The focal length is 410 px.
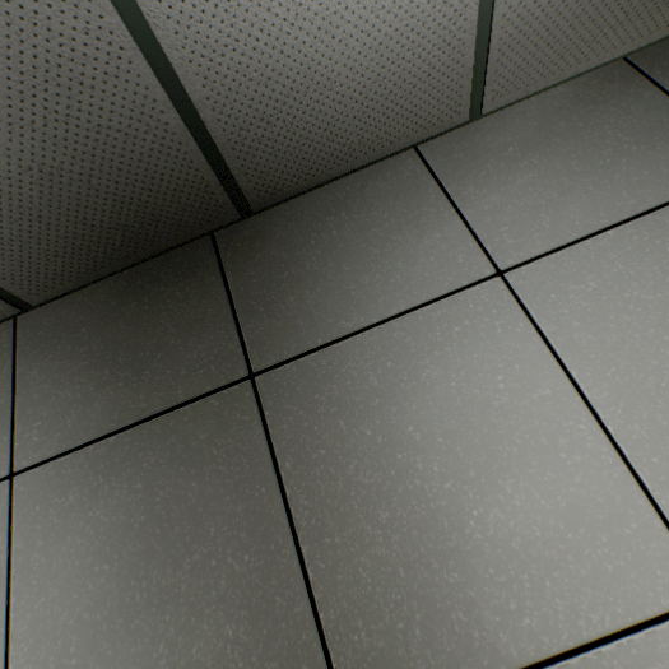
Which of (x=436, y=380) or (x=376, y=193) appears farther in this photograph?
(x=376, y=193)

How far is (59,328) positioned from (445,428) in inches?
61.9

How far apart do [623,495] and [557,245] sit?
0.80m

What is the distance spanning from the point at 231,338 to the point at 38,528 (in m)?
0.87

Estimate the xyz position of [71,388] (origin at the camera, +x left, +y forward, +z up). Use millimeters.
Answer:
(986, 1557, -205)

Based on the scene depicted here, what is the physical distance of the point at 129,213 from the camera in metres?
1.54

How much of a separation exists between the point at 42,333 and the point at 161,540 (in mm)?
1039

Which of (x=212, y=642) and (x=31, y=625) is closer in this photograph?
(x=212, y=642)

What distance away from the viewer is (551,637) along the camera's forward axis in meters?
0.93

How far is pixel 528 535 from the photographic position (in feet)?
3.37

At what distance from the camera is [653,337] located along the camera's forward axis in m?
1.18

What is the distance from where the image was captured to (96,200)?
1456 millimetres

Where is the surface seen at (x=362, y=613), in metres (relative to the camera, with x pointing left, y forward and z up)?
(-0.07, 1.03, -0.73)

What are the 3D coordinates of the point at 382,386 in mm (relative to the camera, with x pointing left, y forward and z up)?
(-157, 1292, -169)

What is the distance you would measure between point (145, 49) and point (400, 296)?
102 cm

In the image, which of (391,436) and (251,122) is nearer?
(391,436)

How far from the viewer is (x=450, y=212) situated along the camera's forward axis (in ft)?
5.03

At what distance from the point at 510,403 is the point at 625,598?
53 centimetres

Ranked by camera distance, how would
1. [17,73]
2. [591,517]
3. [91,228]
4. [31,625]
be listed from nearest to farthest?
[591,517] < [17,73] < [31,625] < [91,228]

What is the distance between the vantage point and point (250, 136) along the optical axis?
144 cm

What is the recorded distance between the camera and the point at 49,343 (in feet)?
5.51

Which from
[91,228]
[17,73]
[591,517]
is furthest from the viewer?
[91,228]

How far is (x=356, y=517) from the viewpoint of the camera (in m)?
1.14
